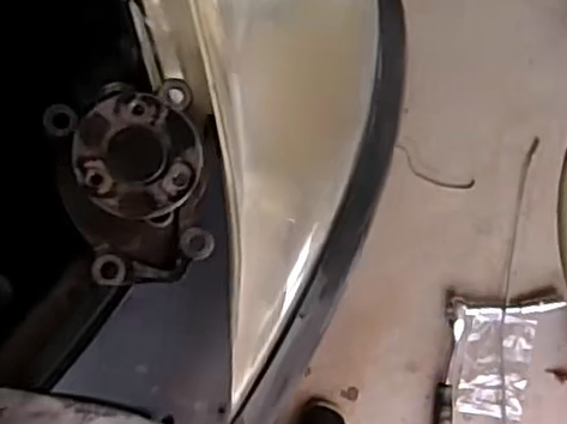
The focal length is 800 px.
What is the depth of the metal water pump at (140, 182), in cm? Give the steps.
Opposite edges: (112, 83), (159, 281)
True size ≈ 10.1 cm
Size in the image = √((159 - 112)² + (281 - 83)²) = 204 px
Distance from the camera = focal length · true size / size in the image = 800 · 10.1 / 204 = 39.6 cm
